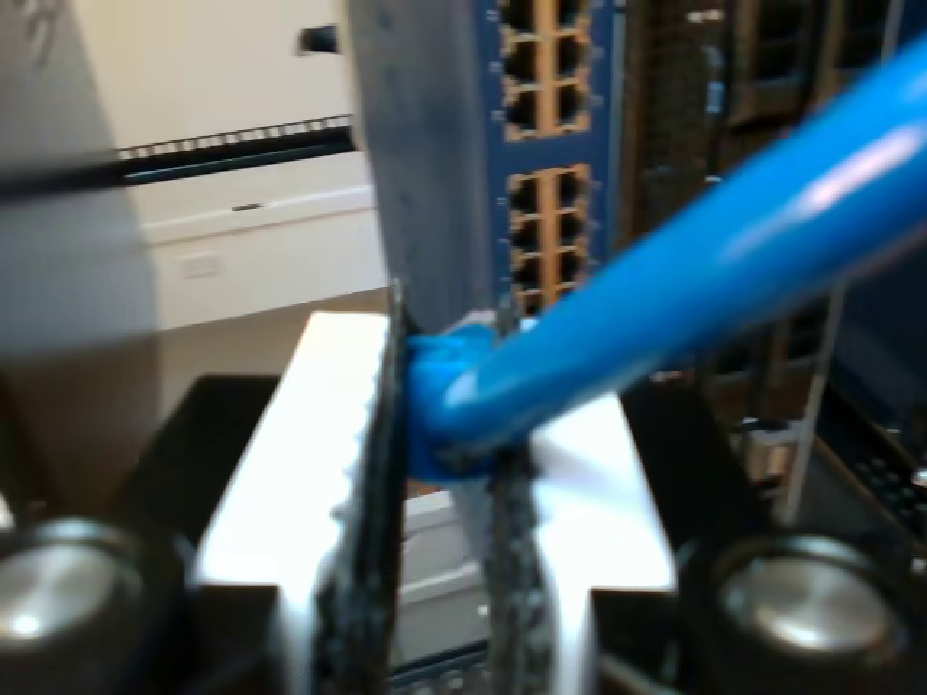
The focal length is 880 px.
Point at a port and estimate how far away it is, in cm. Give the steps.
Pixel: (523, 58)
Edges: (521, 42), (521, 81)
Size in pixels = 81 - 42 = 39 px
Physical size: about 1.1 cm
Depth = focal length * physical size / size in pixels = 880 * 1.1 / 39 = 24.8 cm
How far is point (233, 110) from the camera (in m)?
2.512
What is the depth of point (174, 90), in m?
2.449
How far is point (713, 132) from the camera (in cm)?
27.2
